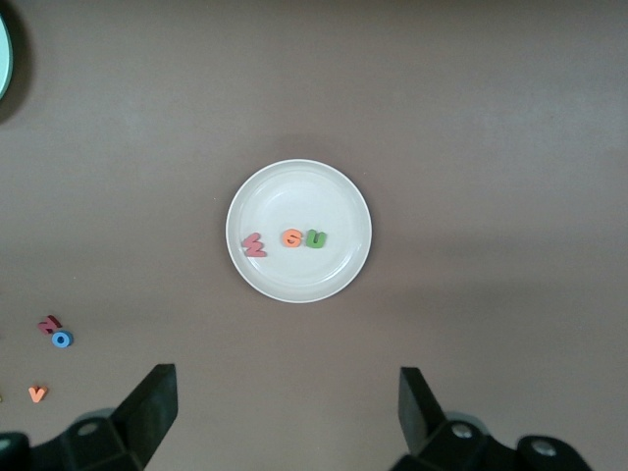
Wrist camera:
camera to the spot at (52,63) distance pls Answer: approximately 19.8 in
Give me the range from the camera to the spot at (379,349). Answer: approximately 22.7 in
Do you see a beige plate anywhere? Yes or no? Answer: yes
